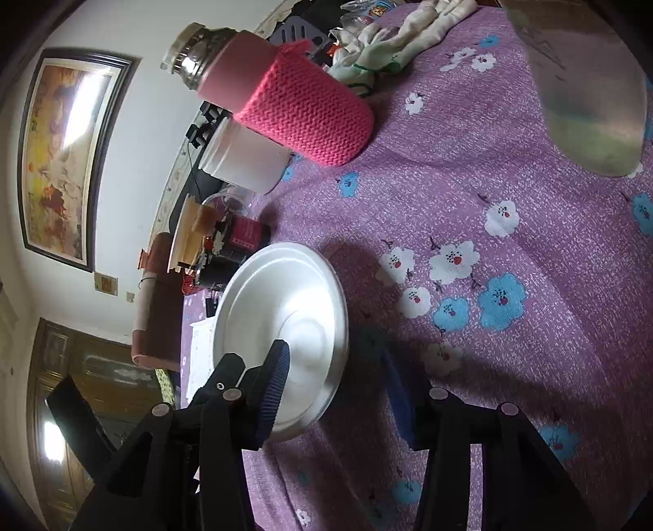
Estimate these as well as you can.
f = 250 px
farthest of the spot at x=415, y=351 and the spot at x=280, y=113	the spot at x=280, y=113
distance from camera to the spot at x=428, y=223	13 centimetres
the spot at x=398, y=221 depth estimate	15 centimetres
camera-to-spot at x=297, y=290 distance	18 centimetres
nearest to cam (the spot at x=537, y=337|the spot at x=163, y=138)	the spot at x=537, y=337
true distance the spot at x=297, y=290 to the spot at x=398, y=221	8 centimetres
